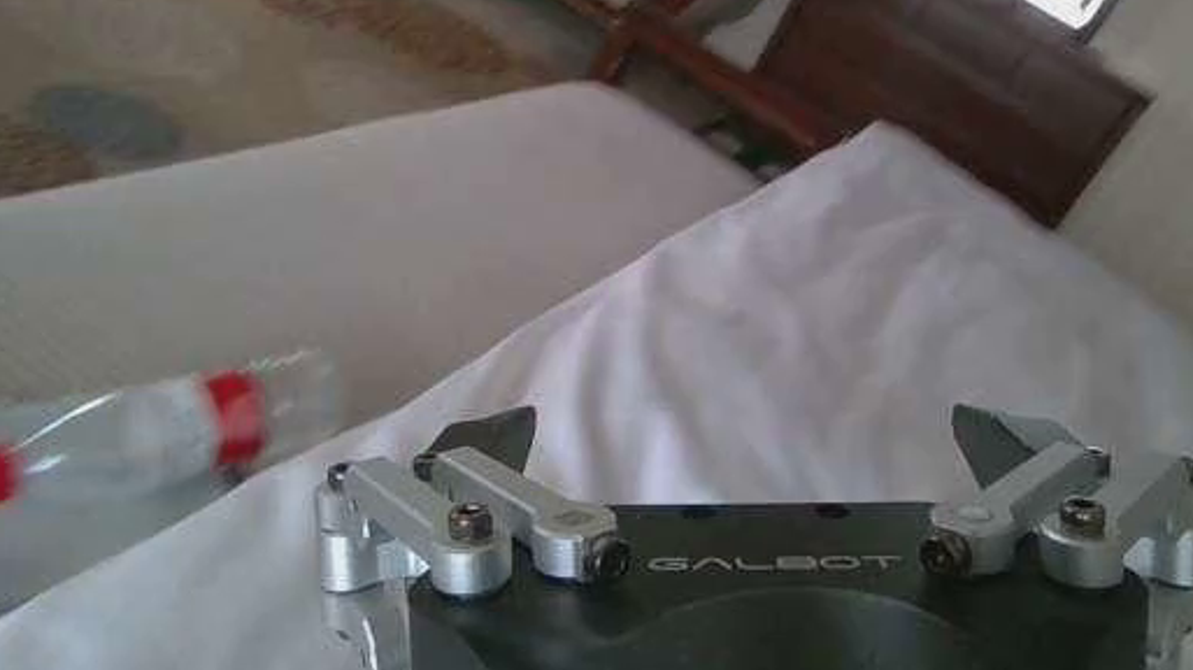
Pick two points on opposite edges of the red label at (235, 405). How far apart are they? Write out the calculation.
Physical size ≈ 5.7 cm
Edge pixels: (232, 372), (242, 462)
Apparent size = sqrt((242 - 232)^2 + (462 - 372)^2) = 91 px
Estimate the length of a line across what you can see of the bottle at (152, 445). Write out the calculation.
Physical size ≈ 6.1 cm
Edge pixels: (140, 386), (161, 487)
Apparent size = sqrt((161 - 140)^2 + (487 - 386)^2) = 103 px
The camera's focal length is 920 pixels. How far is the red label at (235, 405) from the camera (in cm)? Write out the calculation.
Distance from the camera = focal length * physical size / apparent size = 920 * 5.7 / 91 = 57.6 cm
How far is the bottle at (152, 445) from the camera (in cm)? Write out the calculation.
Distance from the camera = focal length * physical size / apparent size = 920 * 6.1 / 103 = 54.5 cm
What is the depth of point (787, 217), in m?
1.070
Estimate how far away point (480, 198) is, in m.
1.100
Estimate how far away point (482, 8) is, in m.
3.239
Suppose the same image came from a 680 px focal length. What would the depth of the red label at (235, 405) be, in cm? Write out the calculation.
Distance from the camera = focal length * physical size / apparent size = 680 * 5.7 / 91 = 42.6 cm
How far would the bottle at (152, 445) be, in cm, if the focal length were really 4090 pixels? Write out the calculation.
Distance from the camera = focal length * physical size / apparent size = 4090 * 6.1 / 103 = 242.2 cm
